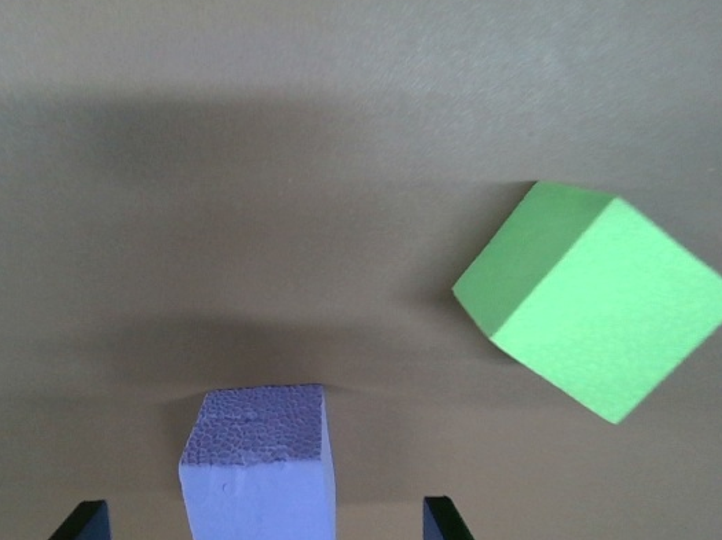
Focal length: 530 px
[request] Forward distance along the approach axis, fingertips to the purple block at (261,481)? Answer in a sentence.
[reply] Only counting the approach direction, the purple block at (261,481) is forward of the fingertip plane by 4.3 centimeters.
